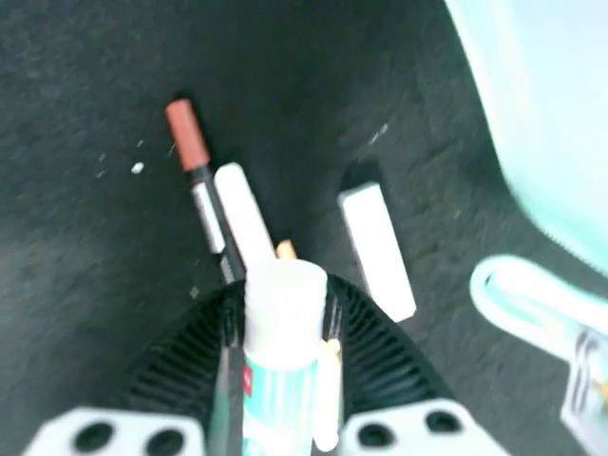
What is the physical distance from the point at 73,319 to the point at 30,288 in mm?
22

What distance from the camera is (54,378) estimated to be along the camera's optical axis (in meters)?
0.20

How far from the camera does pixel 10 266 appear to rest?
185mm

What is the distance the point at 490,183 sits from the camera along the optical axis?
212 millimetres

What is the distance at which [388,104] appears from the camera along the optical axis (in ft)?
0.65

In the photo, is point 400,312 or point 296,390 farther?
point 400,312

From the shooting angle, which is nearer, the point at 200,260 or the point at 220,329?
the point at 220,329

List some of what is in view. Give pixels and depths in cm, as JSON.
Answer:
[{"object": "teal label", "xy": [275, 381], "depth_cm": 12.0}, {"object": "plain white pen", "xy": [243, 215], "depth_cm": 19.0}, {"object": "white rectangular block", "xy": [377, 248], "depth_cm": 20.1}, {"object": "rust-red cap", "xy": [188, 136], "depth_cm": 18.3}]

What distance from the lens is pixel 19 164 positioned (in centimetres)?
17.9

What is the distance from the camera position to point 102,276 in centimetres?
19.3

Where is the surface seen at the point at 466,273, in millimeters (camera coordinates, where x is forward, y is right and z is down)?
(216, 77, 23)

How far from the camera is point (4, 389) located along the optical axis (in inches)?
7.58

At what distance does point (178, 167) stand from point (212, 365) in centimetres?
11.8

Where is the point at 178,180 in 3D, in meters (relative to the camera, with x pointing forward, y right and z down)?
(0.192, -0.061, -0.021)

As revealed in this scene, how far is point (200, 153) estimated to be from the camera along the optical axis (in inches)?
7.28

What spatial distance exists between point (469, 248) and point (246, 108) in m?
0.13

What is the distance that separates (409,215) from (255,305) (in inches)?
4.44

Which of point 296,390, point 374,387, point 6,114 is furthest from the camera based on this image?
point 6,114
